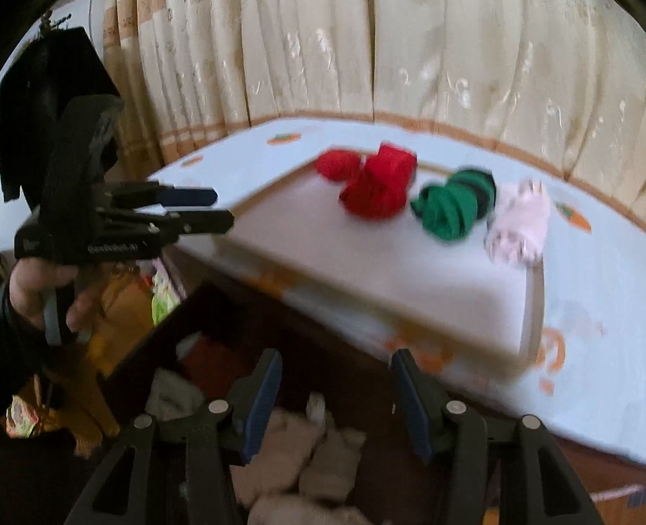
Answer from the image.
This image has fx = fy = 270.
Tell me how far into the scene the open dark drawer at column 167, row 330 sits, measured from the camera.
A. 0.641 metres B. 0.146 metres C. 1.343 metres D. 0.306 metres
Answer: D. 0.306 metres
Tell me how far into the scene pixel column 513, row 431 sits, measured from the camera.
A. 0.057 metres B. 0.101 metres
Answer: A. 0.057 metres
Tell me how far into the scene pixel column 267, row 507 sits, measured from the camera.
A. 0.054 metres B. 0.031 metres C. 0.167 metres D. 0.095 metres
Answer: C. 0.167 metres
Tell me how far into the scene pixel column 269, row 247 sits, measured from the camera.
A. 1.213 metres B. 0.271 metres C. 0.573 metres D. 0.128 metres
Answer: B. 0.271 metres
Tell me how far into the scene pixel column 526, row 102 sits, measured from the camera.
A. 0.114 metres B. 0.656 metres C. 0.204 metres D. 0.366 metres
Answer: D. 0.366 metres
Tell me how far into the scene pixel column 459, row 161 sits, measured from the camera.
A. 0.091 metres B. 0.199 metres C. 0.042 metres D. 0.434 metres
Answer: D. 0.434 metres
